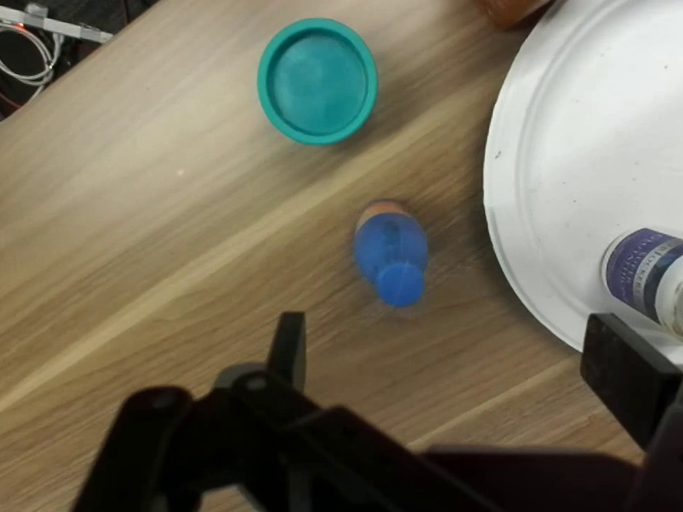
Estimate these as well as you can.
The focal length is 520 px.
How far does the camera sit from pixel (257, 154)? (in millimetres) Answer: About 282 mm from the camera.
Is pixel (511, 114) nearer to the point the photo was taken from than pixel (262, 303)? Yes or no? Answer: Yes.
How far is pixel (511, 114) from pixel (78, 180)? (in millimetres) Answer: They're about 232 mm apart.
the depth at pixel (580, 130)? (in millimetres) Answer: About 268 mm from the camera.
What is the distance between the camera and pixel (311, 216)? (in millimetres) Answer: Somewhere near 289 mm.
